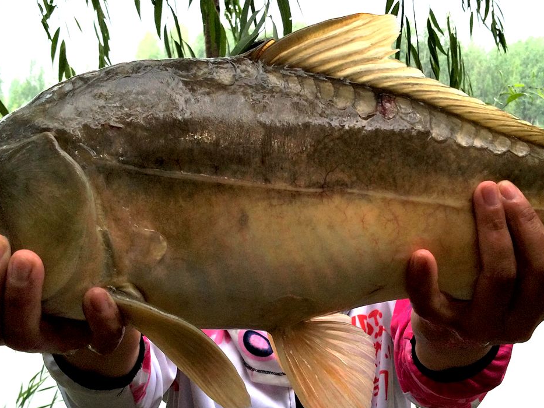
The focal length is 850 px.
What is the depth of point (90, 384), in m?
0.623
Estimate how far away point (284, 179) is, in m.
0.487
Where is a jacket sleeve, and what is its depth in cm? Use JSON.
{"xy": [114, 392], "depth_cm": 63.0}
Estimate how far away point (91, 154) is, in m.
0.468
